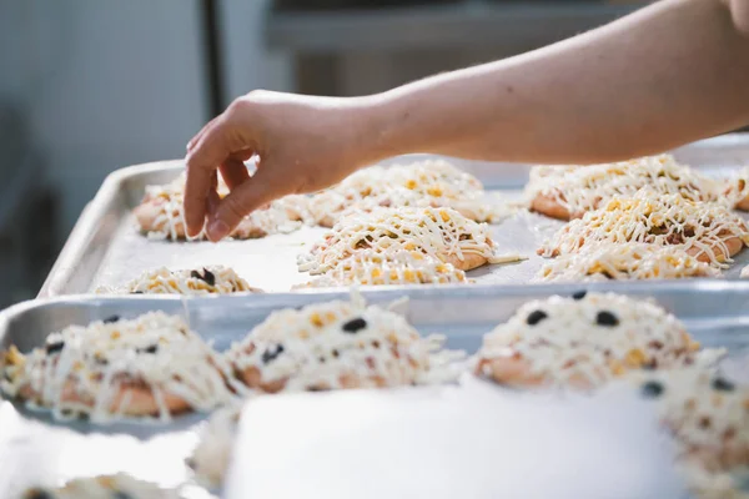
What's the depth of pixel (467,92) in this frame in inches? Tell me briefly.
37.4 inches.
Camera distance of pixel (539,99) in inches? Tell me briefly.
Roughly 37.3 inches.
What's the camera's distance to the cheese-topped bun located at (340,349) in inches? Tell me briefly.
The camera is 32.9 inches from the cheese-topped bun located at (340,349).
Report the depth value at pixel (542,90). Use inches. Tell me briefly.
Depth: 37.2 inches.
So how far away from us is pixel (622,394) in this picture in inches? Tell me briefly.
It's roughly 28.0 inches from the lens.
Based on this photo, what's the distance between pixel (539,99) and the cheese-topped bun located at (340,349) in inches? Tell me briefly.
~9.0 inches
